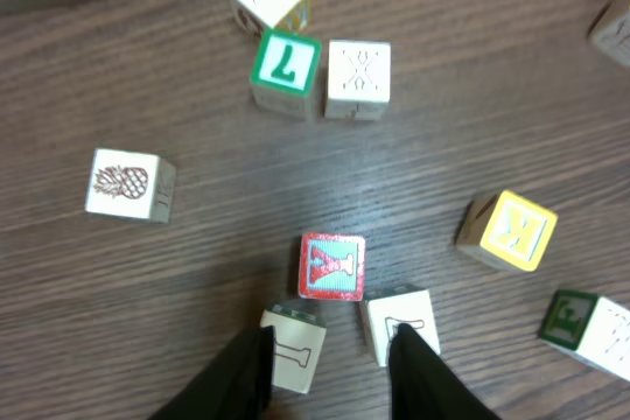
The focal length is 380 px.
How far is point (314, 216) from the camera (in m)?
0.207
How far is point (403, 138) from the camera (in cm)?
21.4
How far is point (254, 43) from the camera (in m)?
0.216
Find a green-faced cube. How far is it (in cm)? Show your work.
Location: (287, 62)
Opposite edges: (279, 111), (297, 35)
Apparent span = sqrt((297 - 279)^2 + (111 - 35)^2) = 78 px
Physical span ≈ 3.9 cm
Depth = focal length * physical span / apparent span = 380 * 3.9 / 78 = 19.0 cm
